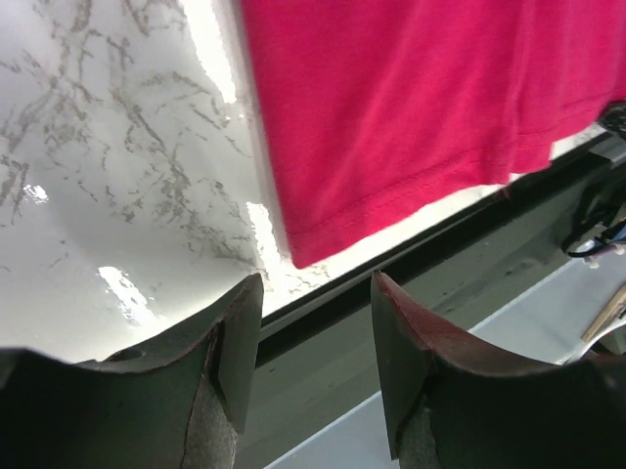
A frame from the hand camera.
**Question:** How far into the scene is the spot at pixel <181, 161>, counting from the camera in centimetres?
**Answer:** 11.3

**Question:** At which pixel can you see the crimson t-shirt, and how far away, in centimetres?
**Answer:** <412, 107>, 14.2 cm

